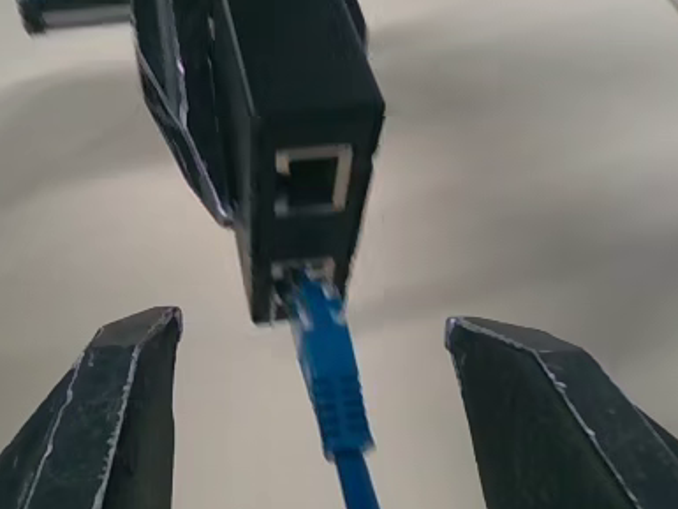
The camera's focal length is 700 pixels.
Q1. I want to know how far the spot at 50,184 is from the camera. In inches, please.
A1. 11.9 inches

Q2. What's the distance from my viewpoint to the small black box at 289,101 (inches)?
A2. 3.9 inches

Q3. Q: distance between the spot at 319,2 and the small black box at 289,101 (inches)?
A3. 0.9 inches

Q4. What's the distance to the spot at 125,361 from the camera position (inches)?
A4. 2.8 inches

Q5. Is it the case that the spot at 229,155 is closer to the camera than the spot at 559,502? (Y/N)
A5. N

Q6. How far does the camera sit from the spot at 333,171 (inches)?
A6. 4.2 inches

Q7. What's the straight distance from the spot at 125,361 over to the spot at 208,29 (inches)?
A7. 2.9 inches

